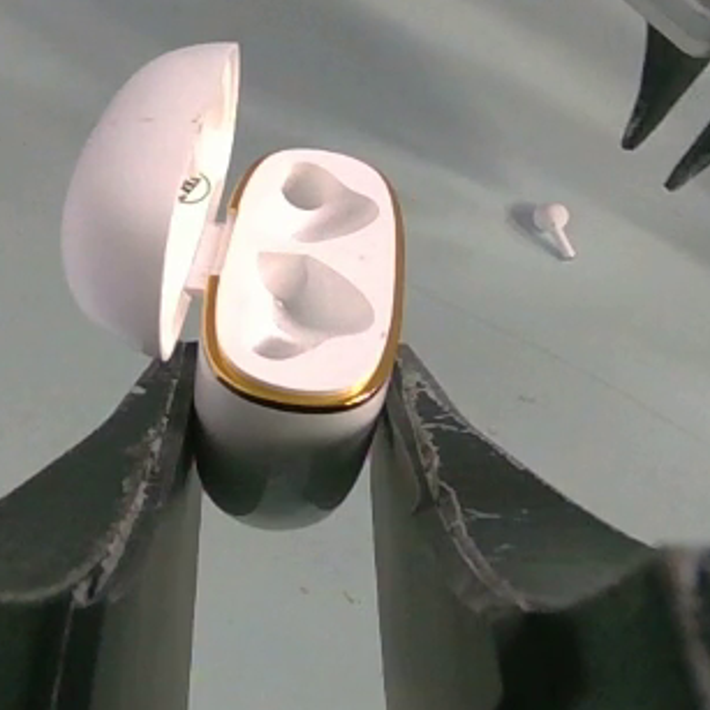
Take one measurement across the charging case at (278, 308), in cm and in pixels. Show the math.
Actual size ≈ 4.9 cm
Opposite edges: (124, 86), (366, 436)
Apparent size = √((366 - 124)² + (436 - 86)²) = 426 px
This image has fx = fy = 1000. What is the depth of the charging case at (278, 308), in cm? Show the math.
Distance = focal length × actual size / apparent size = 1000 × 4.9 / 426 = 11.5 cm
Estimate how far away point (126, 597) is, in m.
0.07
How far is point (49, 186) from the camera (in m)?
0.47
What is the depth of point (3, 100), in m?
0.49
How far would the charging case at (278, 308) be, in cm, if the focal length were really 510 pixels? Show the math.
Distance = focal length × actual size / apparent size = 510 × 4.9 / 426 = 5.9 cm
